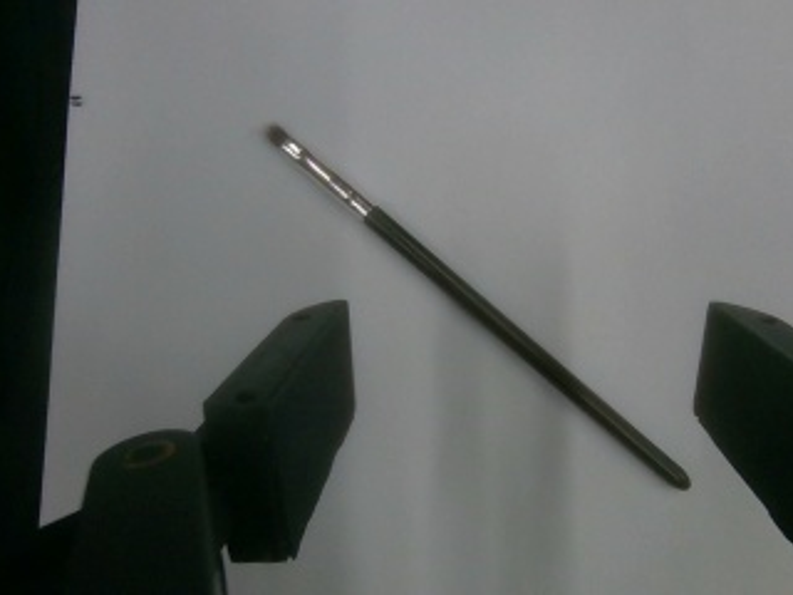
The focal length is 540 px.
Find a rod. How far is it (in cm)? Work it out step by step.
Pixel: (377, 221)
Edges: (270, 127), (687, 487)
Size in the image = sqrt((687 - 270)**2 + (487 - 127)**2) = 551 px
Real size ~ 15.0 cm
Distance from the camera = focal length * real size / size in the image = 540 * 15.0 / 551 = 14.7 cm
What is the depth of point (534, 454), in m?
0.15
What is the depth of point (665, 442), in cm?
15.1
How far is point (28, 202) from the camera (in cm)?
13.3
